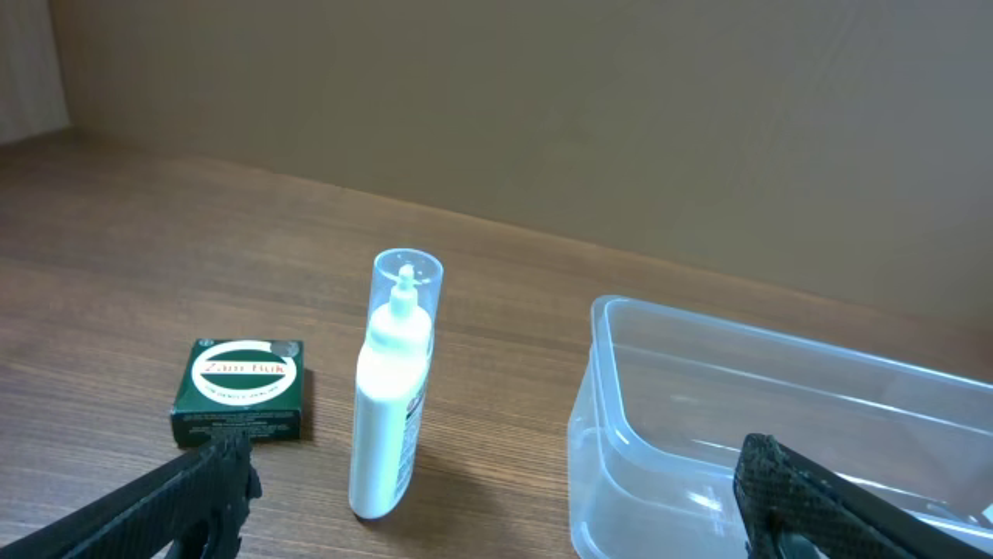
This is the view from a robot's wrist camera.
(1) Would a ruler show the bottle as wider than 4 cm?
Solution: no
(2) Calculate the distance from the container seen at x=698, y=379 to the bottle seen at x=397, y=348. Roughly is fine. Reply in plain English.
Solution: Straight line: 21 cm.
